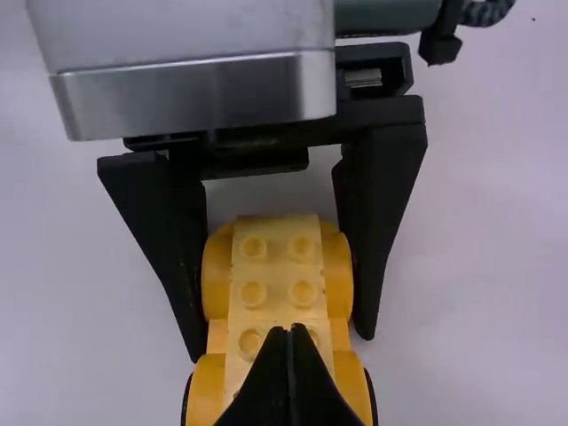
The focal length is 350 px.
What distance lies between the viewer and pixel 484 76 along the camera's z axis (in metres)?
0.23

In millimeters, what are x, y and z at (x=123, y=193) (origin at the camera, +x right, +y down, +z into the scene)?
(-49, -7, 105)

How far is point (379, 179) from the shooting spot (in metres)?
0.11

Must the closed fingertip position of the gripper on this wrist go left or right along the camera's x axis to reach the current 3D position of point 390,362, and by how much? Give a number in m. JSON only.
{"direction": "right", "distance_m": 0.041}

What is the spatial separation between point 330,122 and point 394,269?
8.2cm

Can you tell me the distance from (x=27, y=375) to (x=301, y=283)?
0.12m

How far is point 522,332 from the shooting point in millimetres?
143

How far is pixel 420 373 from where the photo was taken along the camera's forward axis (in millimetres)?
135

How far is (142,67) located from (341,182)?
0.10 meters

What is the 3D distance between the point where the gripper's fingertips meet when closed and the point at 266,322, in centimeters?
1.5

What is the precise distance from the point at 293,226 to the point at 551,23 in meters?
0.29

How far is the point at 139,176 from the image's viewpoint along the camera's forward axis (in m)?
0.10

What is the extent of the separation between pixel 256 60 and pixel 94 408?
5.37 inches

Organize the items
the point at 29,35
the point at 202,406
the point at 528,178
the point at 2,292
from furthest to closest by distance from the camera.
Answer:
1. the point at 29,35
2. the point at 528,178
3. the point at 2,292
4. the point at 202,406

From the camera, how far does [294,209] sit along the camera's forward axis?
177mm

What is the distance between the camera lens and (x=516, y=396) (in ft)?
0.43

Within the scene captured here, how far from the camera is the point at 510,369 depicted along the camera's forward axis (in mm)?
136

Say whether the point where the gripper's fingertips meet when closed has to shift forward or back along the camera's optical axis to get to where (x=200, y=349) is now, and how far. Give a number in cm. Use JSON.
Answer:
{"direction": "forward", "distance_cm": 3.2}

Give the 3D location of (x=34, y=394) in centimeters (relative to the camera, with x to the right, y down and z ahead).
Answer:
(-9.6, 6.8, 13.2)

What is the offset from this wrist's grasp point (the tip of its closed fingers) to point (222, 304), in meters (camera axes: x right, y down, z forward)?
(-0.023, -0.004, 0.028)

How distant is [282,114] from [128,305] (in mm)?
119

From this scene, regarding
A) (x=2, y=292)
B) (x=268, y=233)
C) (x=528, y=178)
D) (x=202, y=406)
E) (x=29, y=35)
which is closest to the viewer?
(x=202, y=406)

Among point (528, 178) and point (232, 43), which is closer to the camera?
point (232, 43)

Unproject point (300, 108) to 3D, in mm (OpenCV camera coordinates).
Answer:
(3, -23, 73)

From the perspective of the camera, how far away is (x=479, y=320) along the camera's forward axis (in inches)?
5.75

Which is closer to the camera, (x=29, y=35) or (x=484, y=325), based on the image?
(x=484, y=325)
